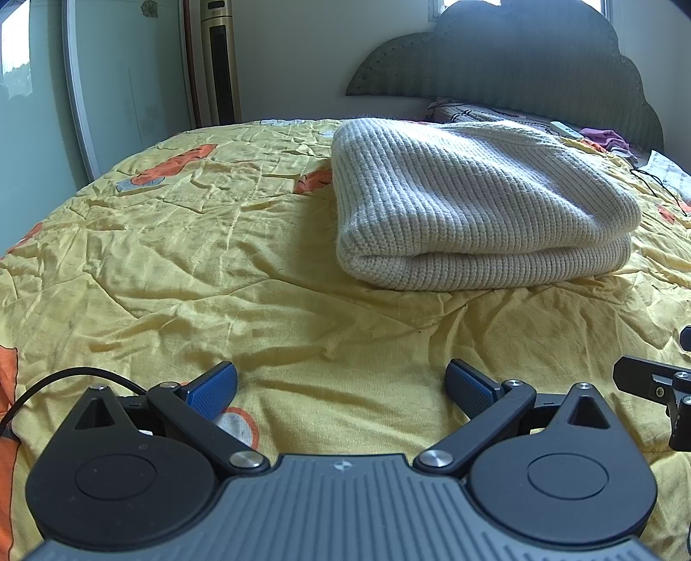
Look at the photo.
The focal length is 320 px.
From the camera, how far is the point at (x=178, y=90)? Around 1138 mm.
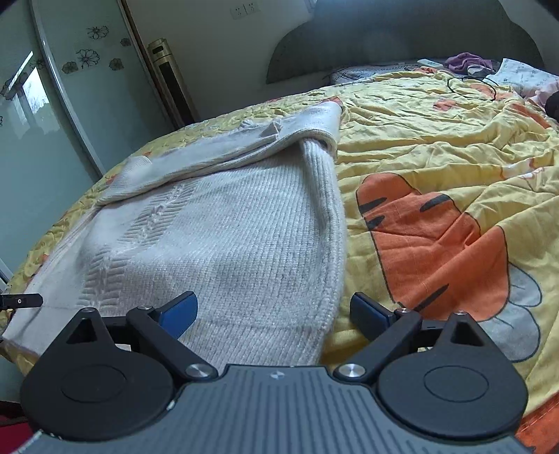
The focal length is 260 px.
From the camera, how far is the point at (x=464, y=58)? Around 723 mm.
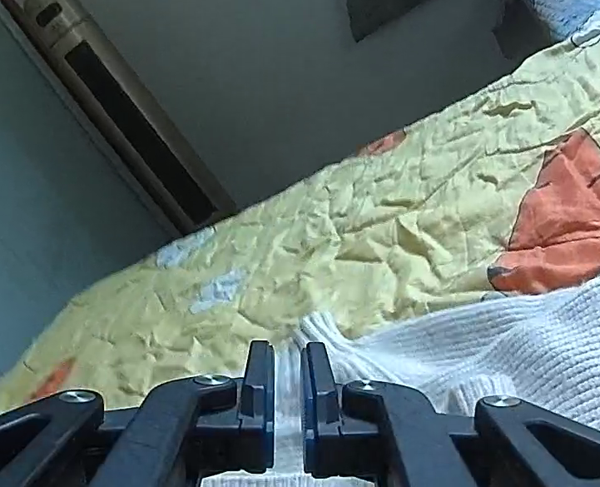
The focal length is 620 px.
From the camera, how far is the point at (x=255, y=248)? Around 658 mm.
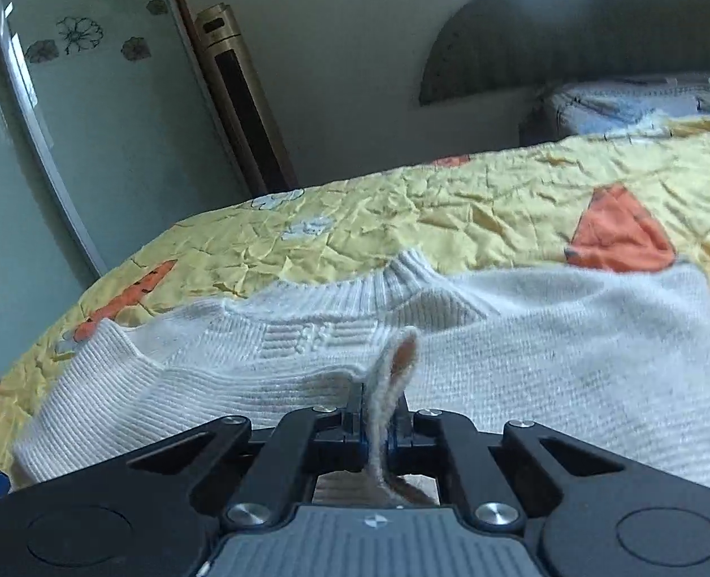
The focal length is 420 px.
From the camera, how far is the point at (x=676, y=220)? Around 282 mm.
